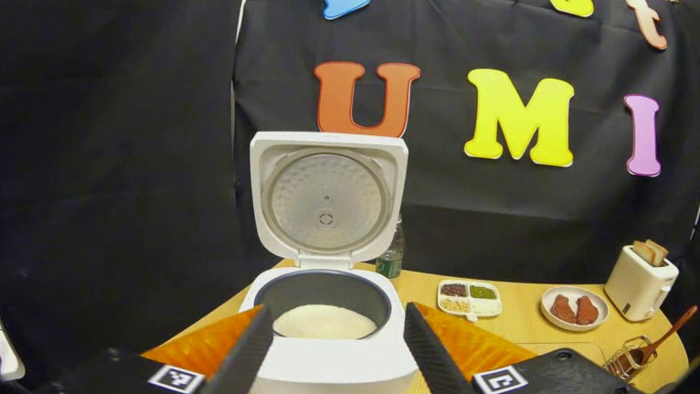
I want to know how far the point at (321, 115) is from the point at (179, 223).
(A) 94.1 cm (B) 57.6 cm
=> (B) 57.6 cm
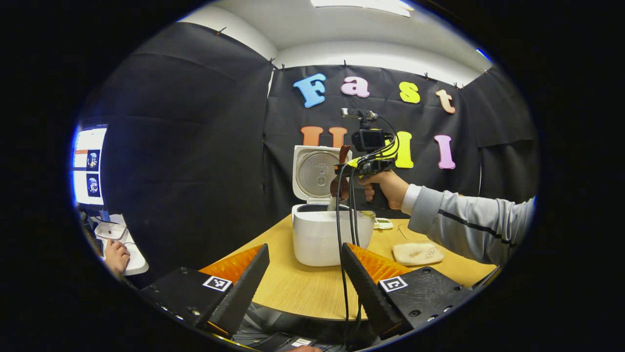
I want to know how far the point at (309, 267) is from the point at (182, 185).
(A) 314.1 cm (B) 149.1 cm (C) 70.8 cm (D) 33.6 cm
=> (C) 70.8 cm
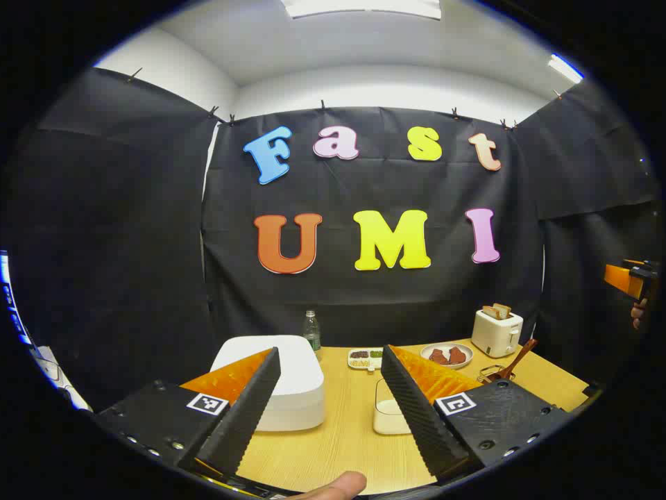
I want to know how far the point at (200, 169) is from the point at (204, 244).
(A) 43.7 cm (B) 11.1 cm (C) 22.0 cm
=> (A) 43.7 cm
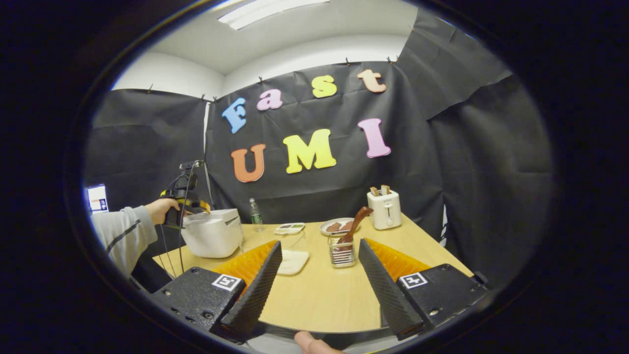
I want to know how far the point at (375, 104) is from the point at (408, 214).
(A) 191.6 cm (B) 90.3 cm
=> (B) 90.3 cm
